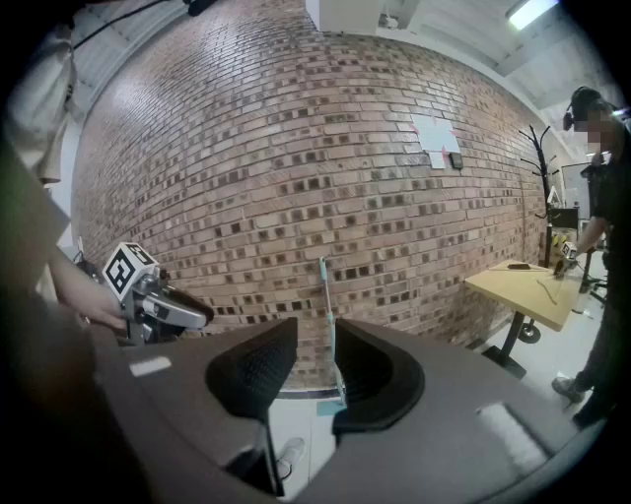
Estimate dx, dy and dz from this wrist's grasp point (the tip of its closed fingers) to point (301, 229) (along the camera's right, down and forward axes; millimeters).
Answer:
(-58, -131, 545)

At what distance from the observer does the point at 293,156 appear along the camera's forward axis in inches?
23.63

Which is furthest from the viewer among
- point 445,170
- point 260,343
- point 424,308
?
point 424,308

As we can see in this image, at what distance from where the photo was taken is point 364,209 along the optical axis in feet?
2.07

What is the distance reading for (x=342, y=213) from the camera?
637mm

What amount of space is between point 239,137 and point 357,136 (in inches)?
22.36

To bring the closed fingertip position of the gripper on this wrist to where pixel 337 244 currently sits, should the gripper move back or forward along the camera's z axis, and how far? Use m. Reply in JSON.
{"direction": "forward", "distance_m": 0.552}

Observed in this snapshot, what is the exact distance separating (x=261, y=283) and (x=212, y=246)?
0.32 metres

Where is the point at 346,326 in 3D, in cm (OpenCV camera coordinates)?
(2.0, 5.0, 8.7)

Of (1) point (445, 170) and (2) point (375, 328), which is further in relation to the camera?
(1) point (445, 170)

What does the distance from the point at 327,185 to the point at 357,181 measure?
5.24 inches

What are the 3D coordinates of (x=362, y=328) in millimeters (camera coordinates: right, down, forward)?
(27, 48, 80)

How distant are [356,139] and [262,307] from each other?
36.98 inches

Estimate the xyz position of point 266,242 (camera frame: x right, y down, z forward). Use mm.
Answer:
(-226, -22, 664)

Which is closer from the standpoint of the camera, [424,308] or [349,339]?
[349,339]

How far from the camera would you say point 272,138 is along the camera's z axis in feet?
1.92

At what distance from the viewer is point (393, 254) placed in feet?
2.17

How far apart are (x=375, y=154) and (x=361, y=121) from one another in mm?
180

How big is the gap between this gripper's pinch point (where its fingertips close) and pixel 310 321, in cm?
69.8

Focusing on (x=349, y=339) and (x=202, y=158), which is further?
(x=202, y=158)

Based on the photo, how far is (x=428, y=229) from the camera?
25.12 inches

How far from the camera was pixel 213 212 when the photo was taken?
645 millimetres

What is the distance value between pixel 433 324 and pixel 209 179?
59.43 inches

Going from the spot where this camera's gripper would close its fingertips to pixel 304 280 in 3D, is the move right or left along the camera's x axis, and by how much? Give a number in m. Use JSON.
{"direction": "left", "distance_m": 0.048}

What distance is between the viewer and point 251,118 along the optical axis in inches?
22.32

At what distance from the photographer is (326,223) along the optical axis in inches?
25.41

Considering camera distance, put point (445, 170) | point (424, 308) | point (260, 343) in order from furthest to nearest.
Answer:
point (424, 308) → point (445, 170) → point (260, 343)
